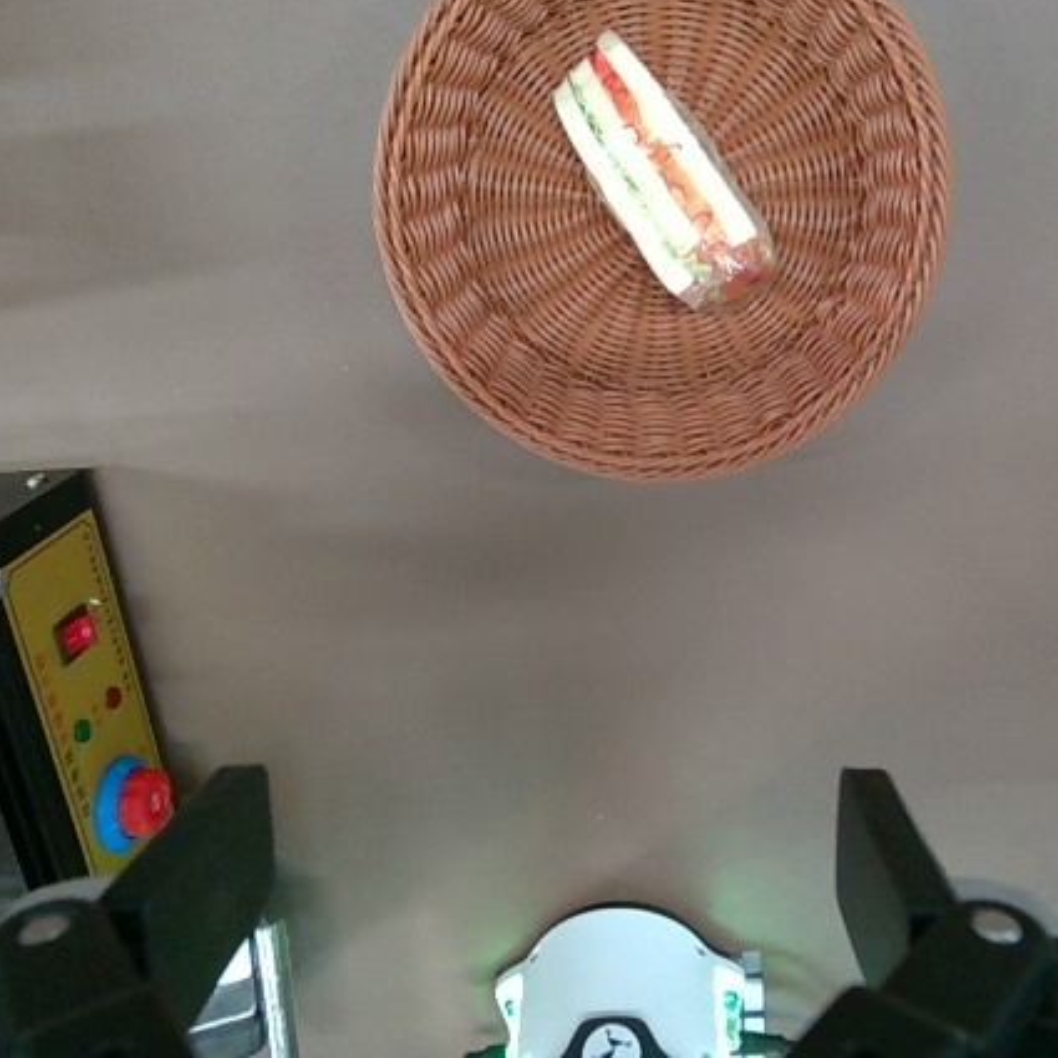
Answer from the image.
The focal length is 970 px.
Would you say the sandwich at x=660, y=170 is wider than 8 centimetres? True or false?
false
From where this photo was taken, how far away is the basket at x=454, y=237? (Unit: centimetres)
53.4
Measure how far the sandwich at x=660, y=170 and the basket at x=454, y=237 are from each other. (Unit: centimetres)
14.3
